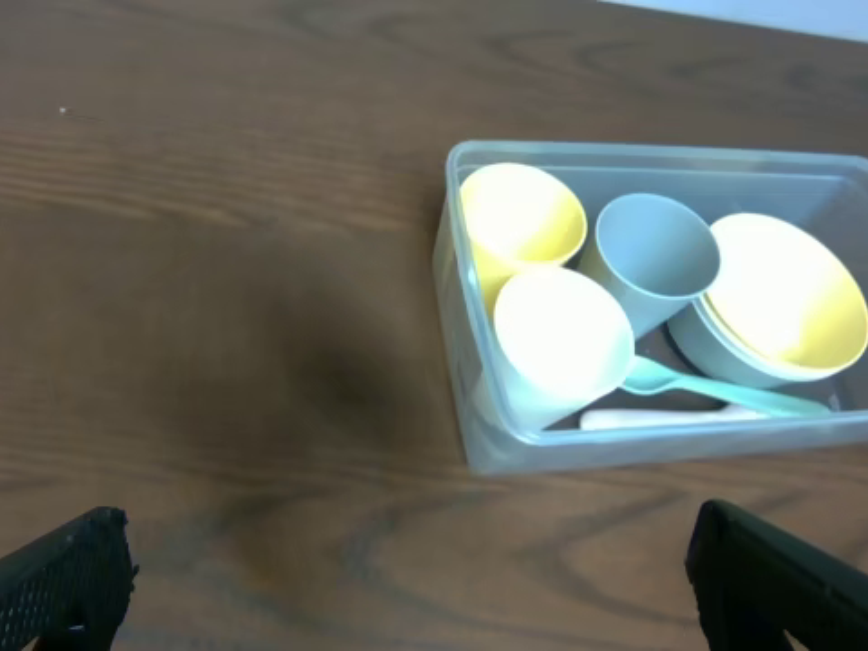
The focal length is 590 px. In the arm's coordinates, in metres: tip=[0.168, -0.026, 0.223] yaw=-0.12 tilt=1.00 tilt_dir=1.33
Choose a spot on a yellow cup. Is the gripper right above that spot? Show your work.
Yellow cup: at (525, 216)
Going straight down, the gripper lands at: (312, 625)
Error right in the image ≈ 0.111 m
Error up in the image ≈ 0.226 m
Image right, in the arm's axes = (cos(yaw), sin(yaw)) = (cos(-0.12), sin(-0.12)) = (0.993, -0.120)
Image up, in the arm's axes = (-sin(yaw), cos(yaw)) = (0.120, 0.993)
Move = error right × image right + error up × image up = 0.111 × (0.993, -0.120) + 0.226 × (0.120, 0.993) = (0.137, 0.211) m
Target = tip + move = (0.168, -0.026) + (0.137, 0.211) = (0.305, 0.185) m
Length of the move = √(0.137² + 0.211²) = 0.252 m
Lined up (within 0.02 m)? 0.252 ≥ 0.02, so no
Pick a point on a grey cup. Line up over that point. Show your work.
Grey cup: at (653, 252)
Going straight down, the gripper lands at: (312, 625)
Error right in the image ≈ 0.195 m
Error up in the image ≈ 0.211 m
Image right, in the arm's axes = (cos(yaw), sin(yaw)) = (cos(-0.12), sin(-0.12)) = (0.993, -0.120)
Image up, in the arm's axes = (-sin(yaw), cos(yaw)) = (0.120, 0.993)
Move = error right × image right + error up × image up = 0.195 × (0.993, -0.120) + 0.211 × (0.120, 0.993) = (0.219, 0.186) m
Target = tip + move = (0.168, -0.026) + (0.219, 0.186) = (0.387, 0.160) m
Length of the move = √(0.219² + 0.186²) = 0.287 m
Lined up before the move (within 0.02 m)? 0.287 ≥ 0.02, so no
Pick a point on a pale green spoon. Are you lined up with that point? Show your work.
Pale green spoon: at (653, 378)
Going straight down, the gripper lands at: (312, 625)
Error right in the image ≈ 0.212 m
Error up in the image ≈ 0.147 m
Image right, in the arm's axes = (cos(yaw), sin(yaw)) = (cos(-0.12), sin(-0.12)) = (0.993, -0.120)
Image up, in the arm's axes = (-sin(yaw), cos(yaw)) = (0.120, 0.993)
Move = error right × image right + error up × image up = 0.212 × (0.993, -0.120) + 0.147 × (0.120, 0.993) = (0.228, 0.121) m
Target = tip + move = (0.168, -0.026) + (0.228, 0.121) = (0.396, 0.095) m
Length of the move = √(0.228² + 0.121²) = 0.258 m
Lined up (within 0.02 m)? 0.258 ≥ 0.02, so no
